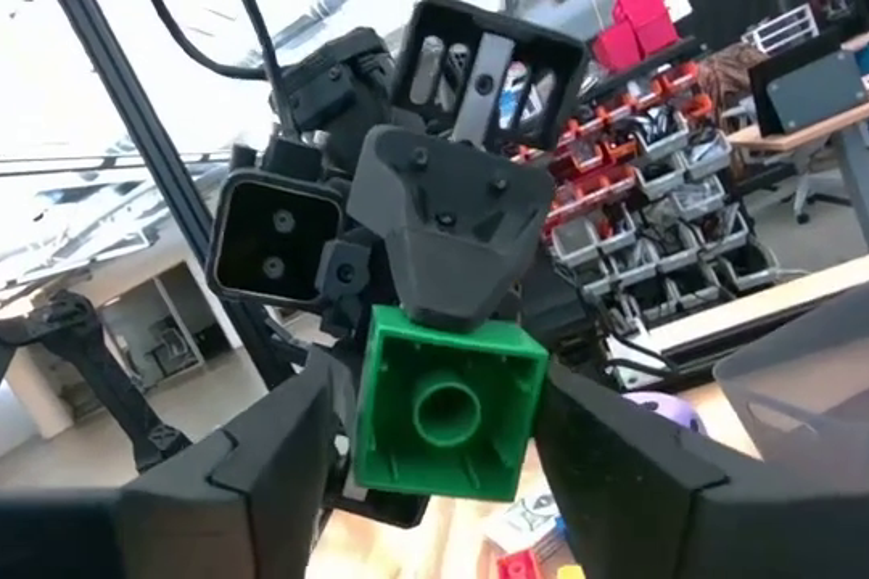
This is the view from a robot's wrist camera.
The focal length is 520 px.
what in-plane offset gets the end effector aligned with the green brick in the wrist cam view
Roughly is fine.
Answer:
right: 4 millimetres; down: 1 millimetre
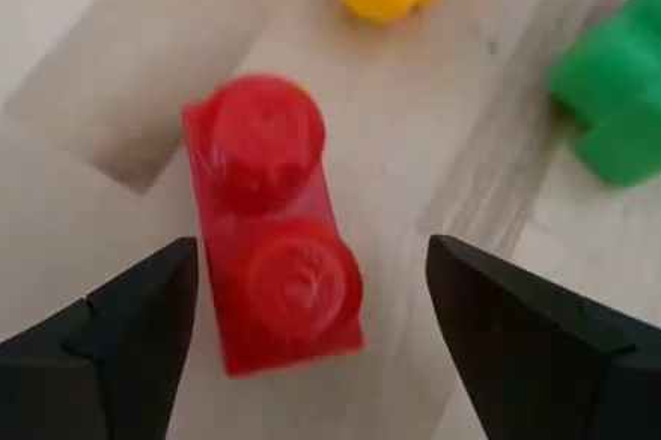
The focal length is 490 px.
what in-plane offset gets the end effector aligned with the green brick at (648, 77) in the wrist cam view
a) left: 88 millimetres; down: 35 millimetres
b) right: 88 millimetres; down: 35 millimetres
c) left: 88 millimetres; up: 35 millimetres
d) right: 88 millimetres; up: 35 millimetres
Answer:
d) right: 88 millimetres; up: 35 millimetres
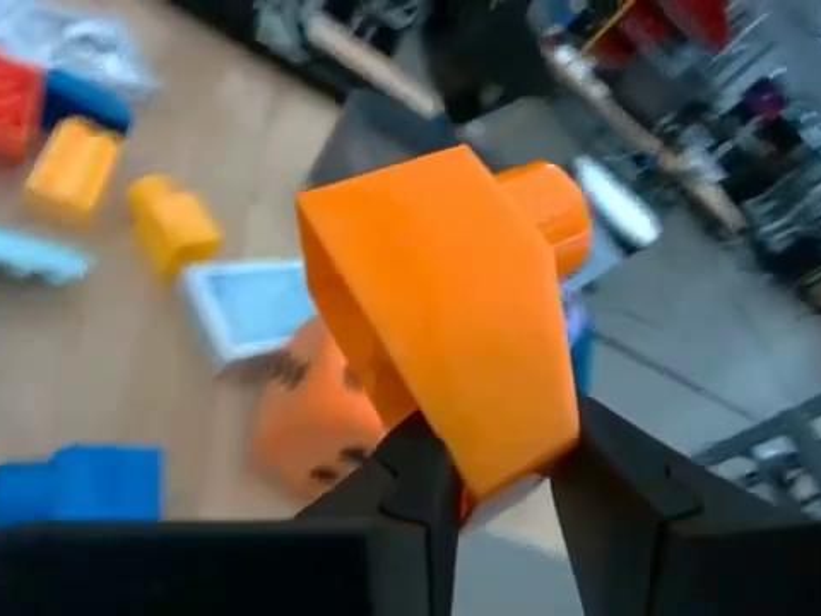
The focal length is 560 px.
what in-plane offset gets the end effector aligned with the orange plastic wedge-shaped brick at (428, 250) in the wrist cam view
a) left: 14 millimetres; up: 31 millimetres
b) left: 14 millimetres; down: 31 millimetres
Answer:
a) left: 14 millimetres; up: 31 millimetres
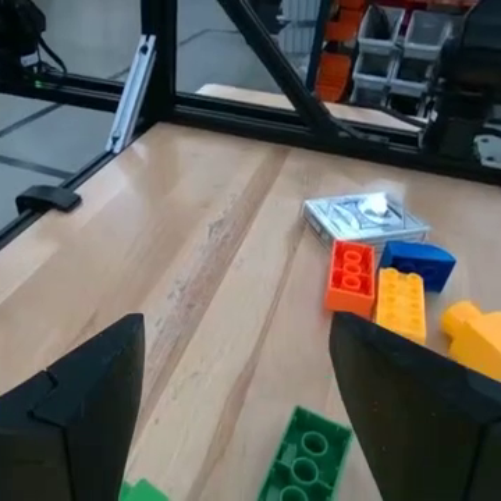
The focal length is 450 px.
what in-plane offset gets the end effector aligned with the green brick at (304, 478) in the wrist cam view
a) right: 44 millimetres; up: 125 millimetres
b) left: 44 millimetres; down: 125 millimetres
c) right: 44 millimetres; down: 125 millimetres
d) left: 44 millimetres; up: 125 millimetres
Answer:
c) right: 44 millimetres; down: 125 millimetres
